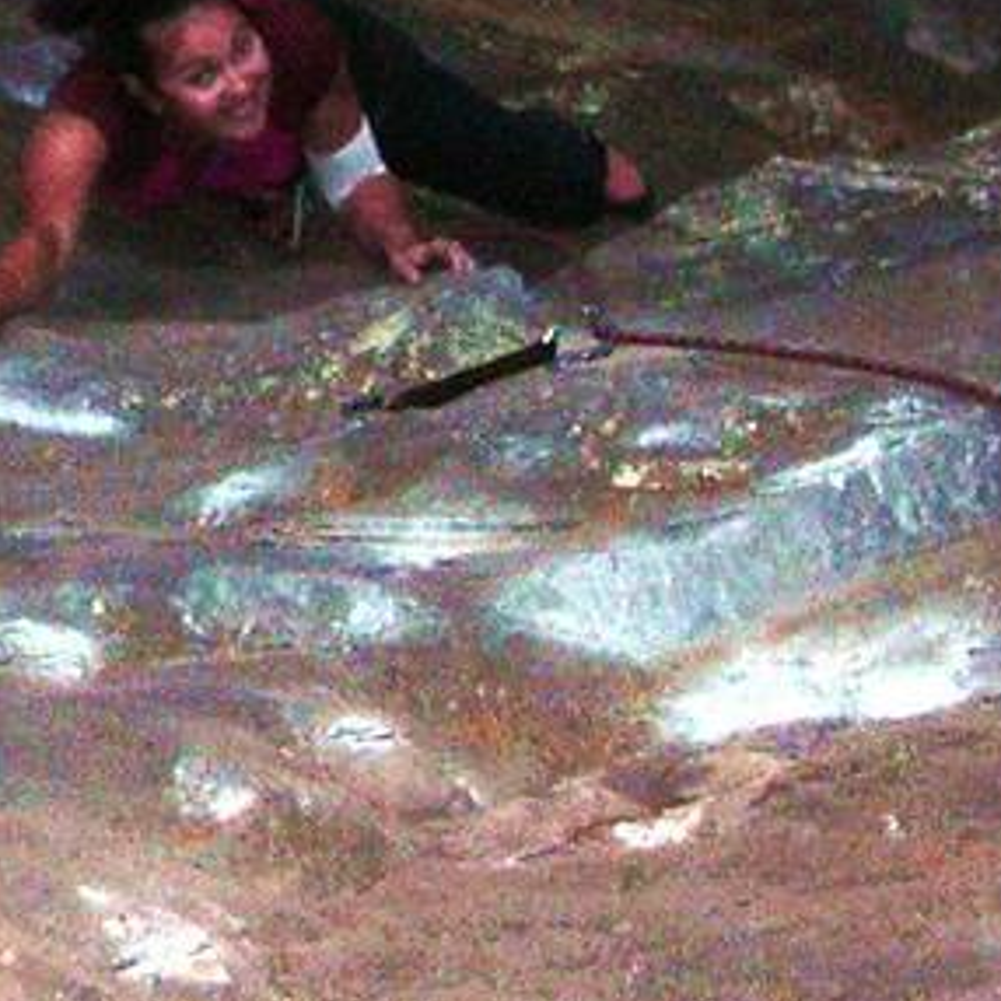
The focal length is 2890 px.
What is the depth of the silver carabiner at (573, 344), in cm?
336.5
